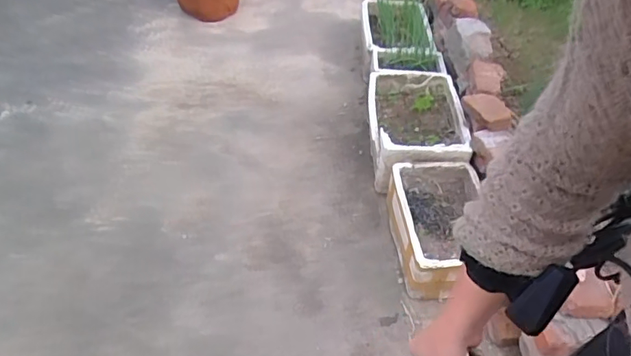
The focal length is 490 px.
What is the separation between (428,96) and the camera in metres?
1.838

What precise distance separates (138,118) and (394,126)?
3.134ft

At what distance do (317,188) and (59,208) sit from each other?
846mm

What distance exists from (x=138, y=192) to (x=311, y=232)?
1.931ft

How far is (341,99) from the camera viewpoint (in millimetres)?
2118

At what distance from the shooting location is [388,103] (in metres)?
1.830

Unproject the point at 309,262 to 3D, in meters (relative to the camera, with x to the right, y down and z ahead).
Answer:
(-0.018, 0.264, 1.538)

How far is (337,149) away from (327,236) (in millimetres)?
432

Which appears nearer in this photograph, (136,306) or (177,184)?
(136,306)

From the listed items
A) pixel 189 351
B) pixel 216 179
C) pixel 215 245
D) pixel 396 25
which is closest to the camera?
pixel 189 351

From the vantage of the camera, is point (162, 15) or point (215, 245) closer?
point (215, 245)

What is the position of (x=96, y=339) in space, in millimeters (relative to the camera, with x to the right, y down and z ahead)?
(-563, 415, 1267)

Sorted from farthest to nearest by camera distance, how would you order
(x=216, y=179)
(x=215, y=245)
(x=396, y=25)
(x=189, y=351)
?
1. (x=396, y=25)
2. (x=216, y=179)
3. (x=215, y=245)
4. (x=189, y=351)

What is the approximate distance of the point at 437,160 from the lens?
1628 millimetres

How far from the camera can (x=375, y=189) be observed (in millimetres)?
1765

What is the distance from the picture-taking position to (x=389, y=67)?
1.955 meters

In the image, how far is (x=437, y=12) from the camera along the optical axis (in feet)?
6.887

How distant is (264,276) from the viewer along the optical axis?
1.496 meters

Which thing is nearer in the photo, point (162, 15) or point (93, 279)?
point (93, 279)

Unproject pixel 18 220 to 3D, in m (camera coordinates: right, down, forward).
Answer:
(-0.904, 0.130, 1.499)

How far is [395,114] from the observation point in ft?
5.944

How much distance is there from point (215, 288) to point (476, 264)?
108.5 centimetres

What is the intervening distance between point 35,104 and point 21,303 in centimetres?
80.2
